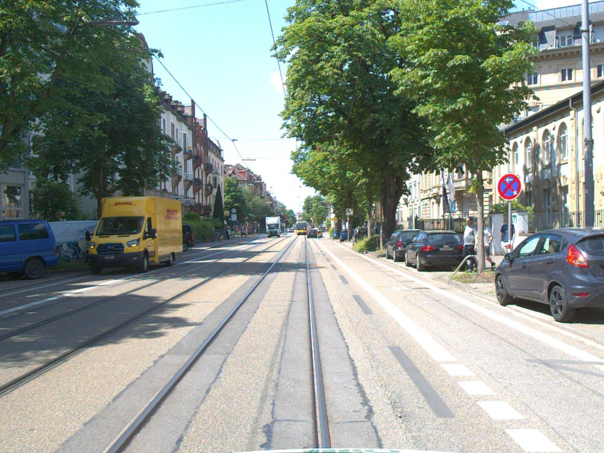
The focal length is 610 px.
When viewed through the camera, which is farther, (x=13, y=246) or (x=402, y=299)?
(x=13, y=246)

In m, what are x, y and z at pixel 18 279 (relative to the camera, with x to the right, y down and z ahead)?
(-9.53, 1.70, 20.78)

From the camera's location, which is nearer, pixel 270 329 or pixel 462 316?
pixel 270 329

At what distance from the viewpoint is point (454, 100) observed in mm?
16131

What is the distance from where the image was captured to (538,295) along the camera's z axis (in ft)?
34.8

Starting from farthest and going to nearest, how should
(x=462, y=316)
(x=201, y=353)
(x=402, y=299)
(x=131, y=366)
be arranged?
(x=402, y=299) > (x=462, y=316) > (x=201, y=353) > (x=131, y=366)

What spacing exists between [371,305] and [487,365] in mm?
5285

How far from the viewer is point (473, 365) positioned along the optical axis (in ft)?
21.7

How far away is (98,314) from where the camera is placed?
11244 mm

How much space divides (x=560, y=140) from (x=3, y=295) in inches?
1221

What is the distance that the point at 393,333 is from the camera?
8669mm

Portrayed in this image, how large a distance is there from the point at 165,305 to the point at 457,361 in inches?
284

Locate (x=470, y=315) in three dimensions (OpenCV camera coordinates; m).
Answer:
(2.96, 1.48, 10.64)

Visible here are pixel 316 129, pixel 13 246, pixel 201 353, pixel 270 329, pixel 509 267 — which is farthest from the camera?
pixel 316 129

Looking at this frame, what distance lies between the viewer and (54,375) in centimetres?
657

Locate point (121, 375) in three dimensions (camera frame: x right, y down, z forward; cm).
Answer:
(-190, 149, 648)

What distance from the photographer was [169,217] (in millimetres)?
26356

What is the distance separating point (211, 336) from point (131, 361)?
186cm

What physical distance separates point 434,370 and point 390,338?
1.96 meters

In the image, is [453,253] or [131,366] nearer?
[131,366]

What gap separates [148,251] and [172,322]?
44.9ft

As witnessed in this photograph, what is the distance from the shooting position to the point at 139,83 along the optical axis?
3476 centimetres

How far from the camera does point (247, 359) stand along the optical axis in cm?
719
